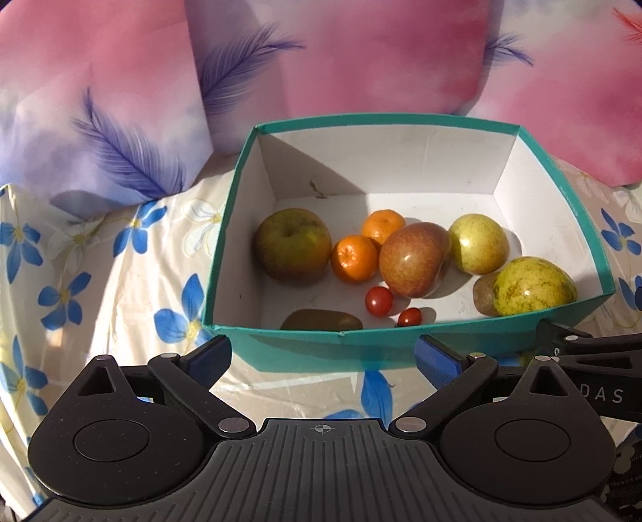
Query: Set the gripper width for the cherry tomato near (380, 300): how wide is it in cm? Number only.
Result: 2.4
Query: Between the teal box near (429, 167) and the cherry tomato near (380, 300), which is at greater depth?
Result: teal box
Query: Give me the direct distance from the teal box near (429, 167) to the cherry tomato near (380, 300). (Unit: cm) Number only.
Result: 16.3
